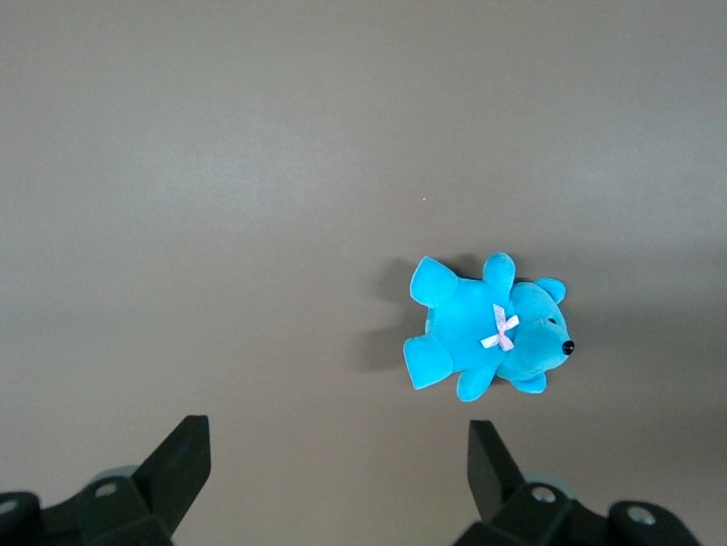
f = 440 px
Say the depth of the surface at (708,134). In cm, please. about 50.0 cm
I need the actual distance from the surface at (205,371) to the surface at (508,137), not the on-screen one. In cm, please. about 47.7 cm
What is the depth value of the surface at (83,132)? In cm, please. about 53.0 cm
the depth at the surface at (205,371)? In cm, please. about 57.6 cm
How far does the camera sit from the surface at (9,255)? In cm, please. about 55.5 cm
